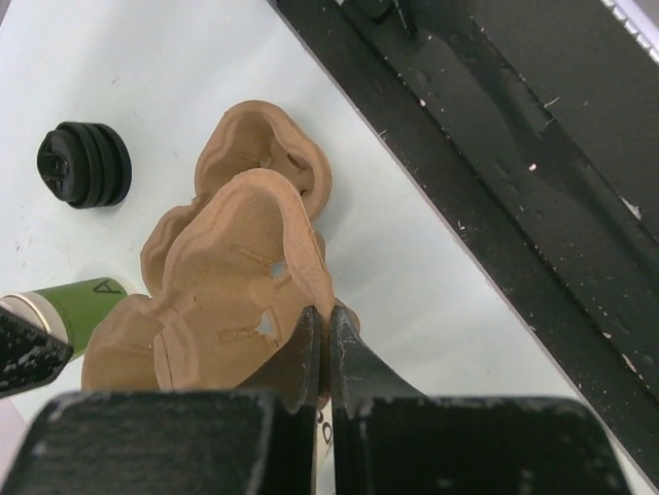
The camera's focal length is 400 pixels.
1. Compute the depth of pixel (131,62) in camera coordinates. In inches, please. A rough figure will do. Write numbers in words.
Fifteen inches.
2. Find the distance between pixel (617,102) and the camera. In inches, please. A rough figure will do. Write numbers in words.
Ten inches.
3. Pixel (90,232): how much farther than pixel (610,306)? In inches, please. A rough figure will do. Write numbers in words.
Eight inches.
